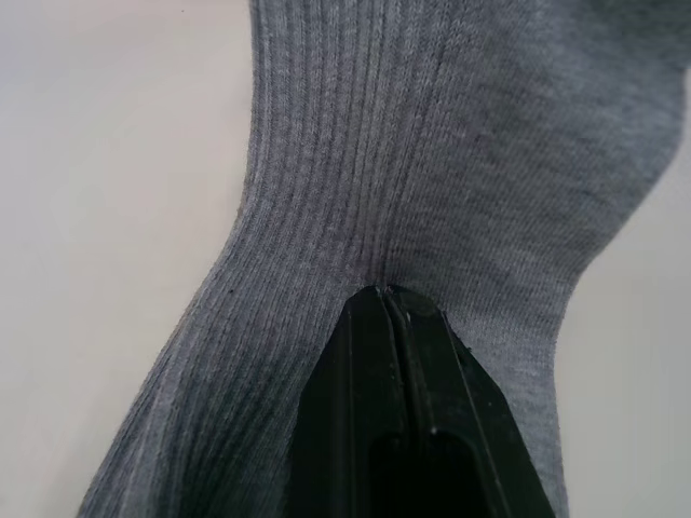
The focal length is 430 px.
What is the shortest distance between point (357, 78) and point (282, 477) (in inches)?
3.09

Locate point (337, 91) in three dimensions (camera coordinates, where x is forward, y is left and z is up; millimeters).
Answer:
(85, 1, 33)

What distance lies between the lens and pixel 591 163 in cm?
8.2

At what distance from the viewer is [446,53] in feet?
0.263

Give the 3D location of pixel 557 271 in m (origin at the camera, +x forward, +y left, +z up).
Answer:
(0.090, -0.046, -0.003)

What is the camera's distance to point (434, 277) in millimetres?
95

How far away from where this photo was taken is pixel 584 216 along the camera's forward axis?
0.277 feet

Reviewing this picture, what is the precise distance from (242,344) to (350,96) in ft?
0.171

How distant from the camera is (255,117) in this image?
0.091 metres

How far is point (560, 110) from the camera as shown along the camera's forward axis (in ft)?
0.263

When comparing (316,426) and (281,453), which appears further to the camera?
(281,453)

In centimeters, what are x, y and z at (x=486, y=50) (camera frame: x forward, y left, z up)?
(8.0, -2.7, 3.8)

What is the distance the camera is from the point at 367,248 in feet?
0.306

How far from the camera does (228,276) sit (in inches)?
3.37

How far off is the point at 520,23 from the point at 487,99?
0.014 meters

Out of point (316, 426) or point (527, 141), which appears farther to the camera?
point (527, 141)

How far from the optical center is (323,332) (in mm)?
92

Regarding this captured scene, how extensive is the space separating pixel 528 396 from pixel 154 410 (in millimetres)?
74

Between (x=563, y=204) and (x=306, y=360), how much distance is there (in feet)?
0.198

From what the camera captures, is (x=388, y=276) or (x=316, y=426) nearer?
(x=316, y=426)
